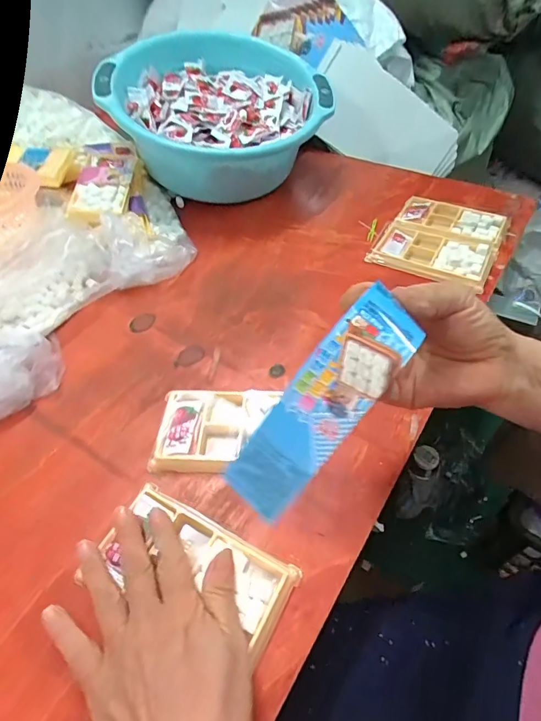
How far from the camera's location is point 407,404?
0.912 feet

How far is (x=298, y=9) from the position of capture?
2.244 feet

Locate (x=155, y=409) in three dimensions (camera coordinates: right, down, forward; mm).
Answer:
(-107, 45, 390)

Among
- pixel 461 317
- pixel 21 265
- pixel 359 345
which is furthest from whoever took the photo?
pixel 21 265

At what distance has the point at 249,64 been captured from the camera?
640mm

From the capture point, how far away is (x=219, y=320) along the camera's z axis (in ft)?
1.512

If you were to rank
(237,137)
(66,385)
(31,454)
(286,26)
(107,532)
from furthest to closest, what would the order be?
(286,26) > (237,137) > (66,385) > (31,454) > (107,532)

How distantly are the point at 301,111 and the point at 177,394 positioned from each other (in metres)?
0.473

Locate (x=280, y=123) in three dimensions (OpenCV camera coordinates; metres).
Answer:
(0.014, -0.342, 0.608)

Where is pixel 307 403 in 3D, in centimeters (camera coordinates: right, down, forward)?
(1.8, 2.1, 20.7)

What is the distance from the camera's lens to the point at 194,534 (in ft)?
1.003

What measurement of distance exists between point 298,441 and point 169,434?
183mm

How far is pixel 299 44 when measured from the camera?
2.209 feet

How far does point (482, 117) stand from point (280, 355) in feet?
2.371

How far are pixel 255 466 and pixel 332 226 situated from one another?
433mm

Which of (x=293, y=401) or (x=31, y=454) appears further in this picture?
(x=31, y=454)

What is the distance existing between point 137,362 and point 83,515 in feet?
0.508

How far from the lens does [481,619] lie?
35.1 centimetres

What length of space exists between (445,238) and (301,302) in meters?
0.205

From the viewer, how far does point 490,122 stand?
81.5 centimetres

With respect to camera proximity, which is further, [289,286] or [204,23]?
[204,23]

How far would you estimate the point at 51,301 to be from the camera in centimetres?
46.4
